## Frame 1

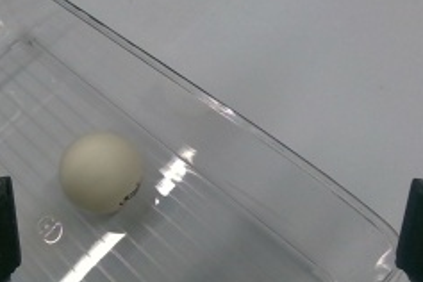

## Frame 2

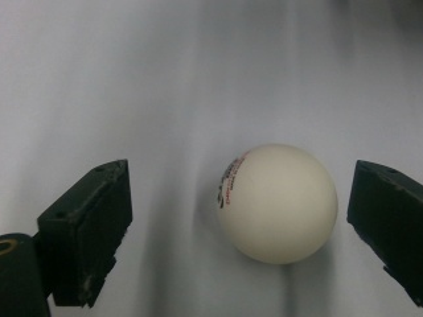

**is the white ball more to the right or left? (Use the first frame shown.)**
left

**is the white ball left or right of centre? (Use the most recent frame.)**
right

